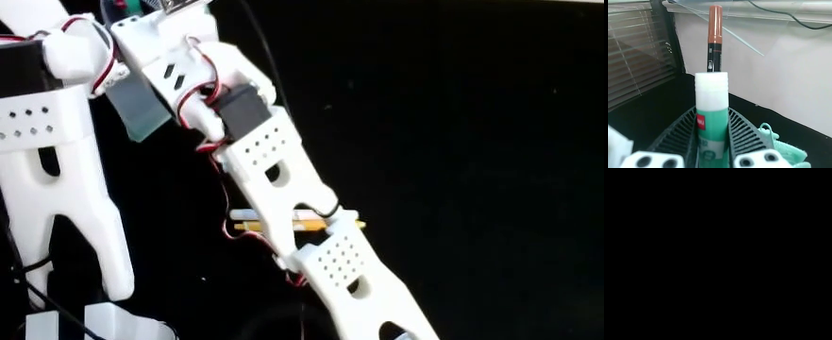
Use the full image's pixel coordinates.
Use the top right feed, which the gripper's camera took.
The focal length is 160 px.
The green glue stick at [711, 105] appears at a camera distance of 9.9 centimeters.
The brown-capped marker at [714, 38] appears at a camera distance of 10.5 centimeters.
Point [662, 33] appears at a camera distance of 72.3 centimeters.
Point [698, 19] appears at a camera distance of 66.2 centimeters.
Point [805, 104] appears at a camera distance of 48.1 centimeters.
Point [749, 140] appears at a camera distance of 9.0 centimeters.
